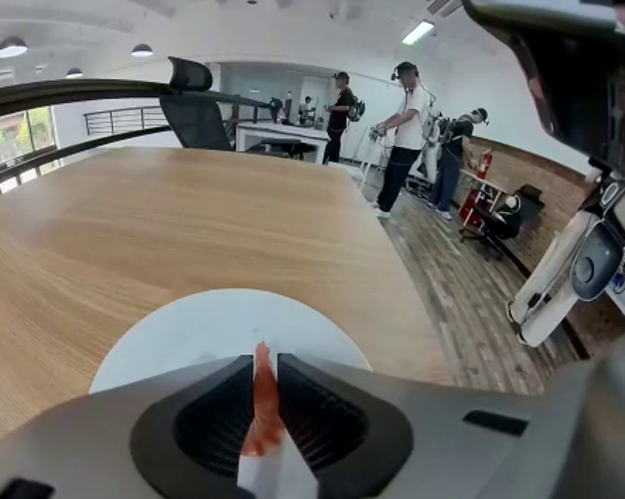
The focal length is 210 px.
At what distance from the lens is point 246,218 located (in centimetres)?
27.2

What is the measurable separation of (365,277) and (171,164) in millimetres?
490

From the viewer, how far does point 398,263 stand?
0.258 meters

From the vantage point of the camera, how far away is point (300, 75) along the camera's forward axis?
15.335 feet

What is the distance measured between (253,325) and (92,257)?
18.5cm

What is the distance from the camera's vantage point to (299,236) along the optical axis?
0.858 ft

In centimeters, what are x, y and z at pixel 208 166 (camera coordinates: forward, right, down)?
(44.3, -23.7, -20.1)

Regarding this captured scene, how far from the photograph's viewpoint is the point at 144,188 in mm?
290

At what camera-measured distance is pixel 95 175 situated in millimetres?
304

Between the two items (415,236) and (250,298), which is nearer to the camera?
(250,298)

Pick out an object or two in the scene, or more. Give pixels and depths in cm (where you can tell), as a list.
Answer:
- thin orange-red shrimp (263, 403)
- white round plate (184, 335): 11.6 cm

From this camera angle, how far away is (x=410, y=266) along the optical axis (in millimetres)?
1787

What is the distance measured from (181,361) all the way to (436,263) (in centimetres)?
220.9

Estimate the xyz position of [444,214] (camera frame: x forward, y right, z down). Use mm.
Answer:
(3304, 2137, -559)

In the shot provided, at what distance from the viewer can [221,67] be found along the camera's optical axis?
4.433m

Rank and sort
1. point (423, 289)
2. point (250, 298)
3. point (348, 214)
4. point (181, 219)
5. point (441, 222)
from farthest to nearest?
point (441, 222)
point (423, 289)
point (348, 214)
point (181, 219)
point (250, 298)

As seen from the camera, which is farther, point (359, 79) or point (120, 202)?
point (359, 79)

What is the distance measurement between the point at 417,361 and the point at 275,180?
394 millimetres
